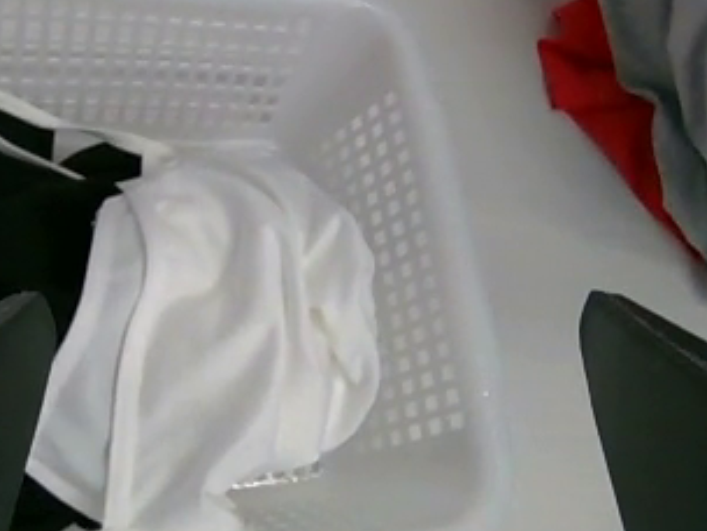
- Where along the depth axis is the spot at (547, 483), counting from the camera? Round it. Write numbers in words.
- fifty-one centimetres
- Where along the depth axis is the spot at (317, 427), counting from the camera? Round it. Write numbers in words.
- thirty-five centimetres
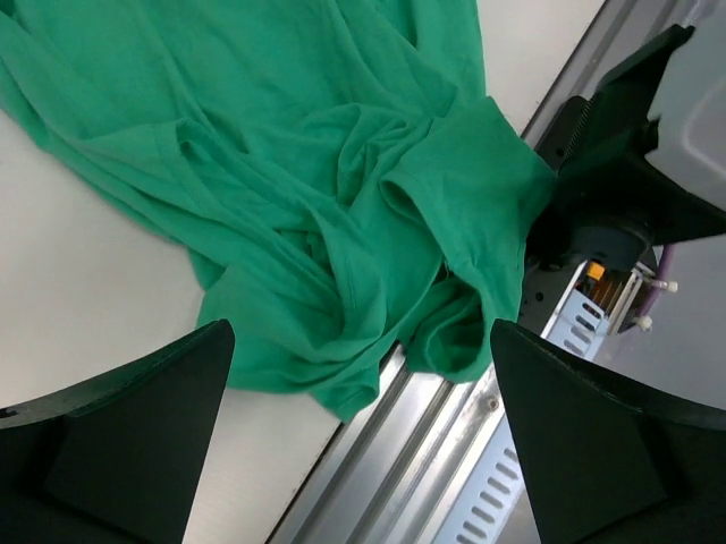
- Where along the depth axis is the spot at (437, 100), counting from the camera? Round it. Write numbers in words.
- twenty-nine centimetres
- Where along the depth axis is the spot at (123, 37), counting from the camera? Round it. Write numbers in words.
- twenty-eight centimetres
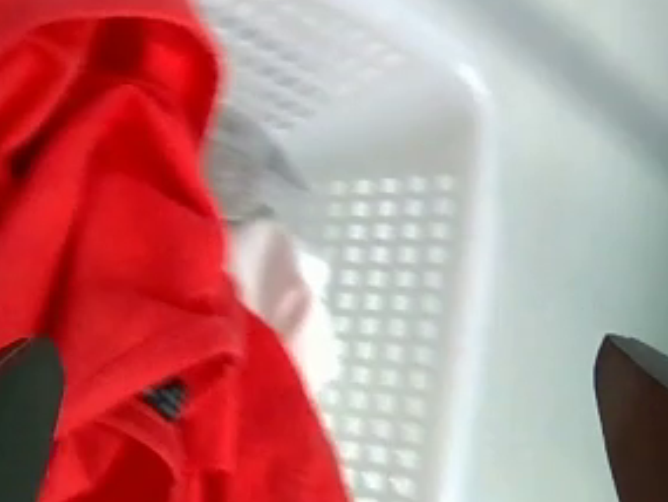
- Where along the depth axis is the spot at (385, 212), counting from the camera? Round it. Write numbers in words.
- forty-three centimetres
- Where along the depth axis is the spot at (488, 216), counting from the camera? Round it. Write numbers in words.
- forty centimetres
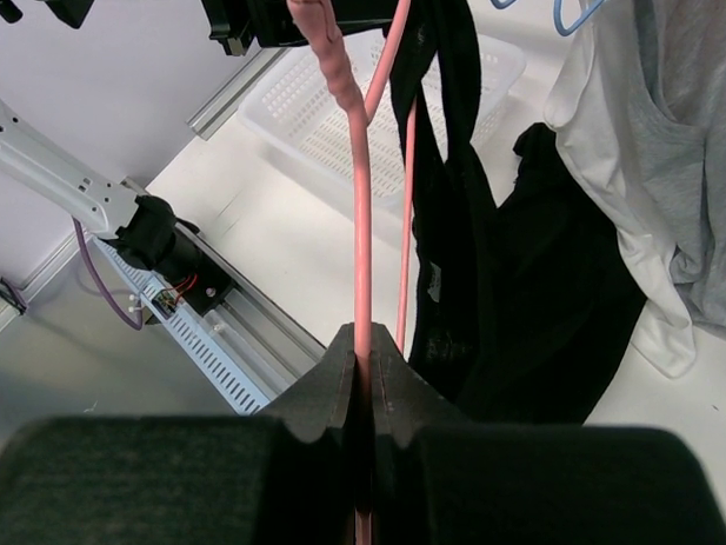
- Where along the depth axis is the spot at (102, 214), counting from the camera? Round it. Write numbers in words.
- fifty-five centimetres
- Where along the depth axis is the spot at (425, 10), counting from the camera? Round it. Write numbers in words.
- twenty-two centimetres
